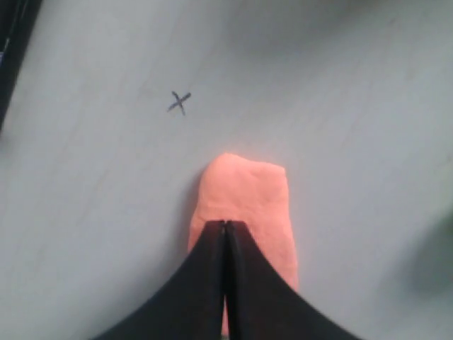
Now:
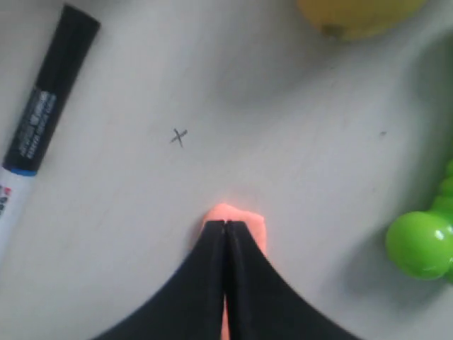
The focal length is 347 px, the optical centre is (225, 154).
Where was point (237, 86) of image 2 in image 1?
[255, 27]
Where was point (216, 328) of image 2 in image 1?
on the gripper
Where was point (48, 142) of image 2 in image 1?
[0, 116]
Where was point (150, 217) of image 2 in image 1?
[146, 210]
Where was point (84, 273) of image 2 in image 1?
[67, 282]
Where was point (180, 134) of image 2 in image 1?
[181, 99]
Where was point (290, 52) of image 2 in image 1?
out of view
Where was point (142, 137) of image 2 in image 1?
[129, 105]
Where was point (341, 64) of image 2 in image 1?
out of view
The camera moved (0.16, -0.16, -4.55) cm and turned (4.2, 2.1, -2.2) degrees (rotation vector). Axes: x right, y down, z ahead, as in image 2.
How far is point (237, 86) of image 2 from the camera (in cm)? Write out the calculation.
Same point in image 1: (255, 27)
Lens distortion: small
With the camera's turn undone = (255, 27) rotated by (-4.2, -2.1, 2.2) degrees = (246, 56)
Parallax in y = 56 - 86 = -30 px
Pixels from centre = 56 - 154 = -98 px
Depth = (focal length * move down - pixels from centre * move ahead) / parallax = (347 * (-0.16) - (-98) * (-4.55)) / (-30) = (-55.52 - 445.9) / (-30) = -501.42 / (-30) = 16.7 cm
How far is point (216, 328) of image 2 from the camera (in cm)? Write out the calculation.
Same point in image 1: it moves with the camera, so can't triangulate
Estimated depth: about 6.1 cm
